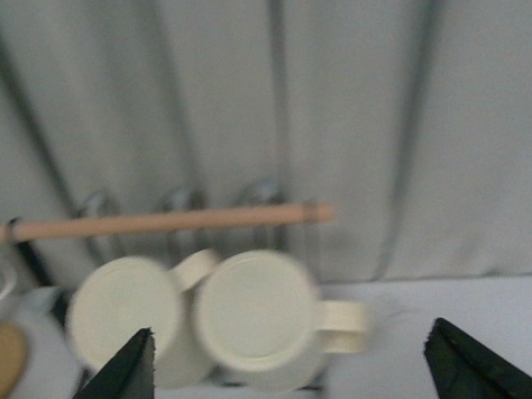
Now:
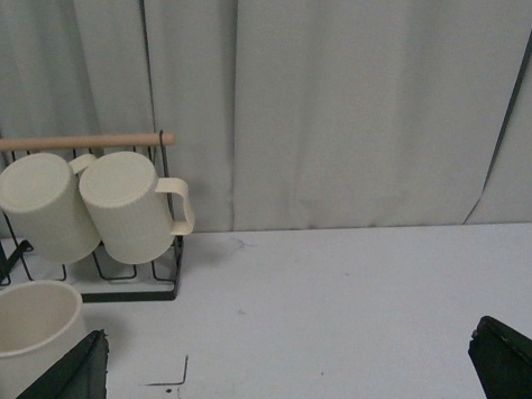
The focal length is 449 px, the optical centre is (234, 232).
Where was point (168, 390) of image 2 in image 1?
out of view
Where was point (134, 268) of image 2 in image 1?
hidden
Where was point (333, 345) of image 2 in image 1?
out of view
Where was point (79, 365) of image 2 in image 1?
on the gripper
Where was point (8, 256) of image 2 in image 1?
hidden
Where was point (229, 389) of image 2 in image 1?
out of view
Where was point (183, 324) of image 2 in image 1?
out of view
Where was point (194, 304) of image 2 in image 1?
out of view
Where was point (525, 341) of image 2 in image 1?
on the gripper
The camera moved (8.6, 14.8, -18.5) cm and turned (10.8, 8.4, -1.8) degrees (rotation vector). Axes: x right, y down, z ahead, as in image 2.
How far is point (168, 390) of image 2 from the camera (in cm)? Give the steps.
Same point in image 1: out of view, so can't triangulate
Depth ≈ 41.2 cm
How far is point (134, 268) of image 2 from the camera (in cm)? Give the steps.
Same point in image 1: hidden, so can't triangulate
Depth ≈ 54.7 cm
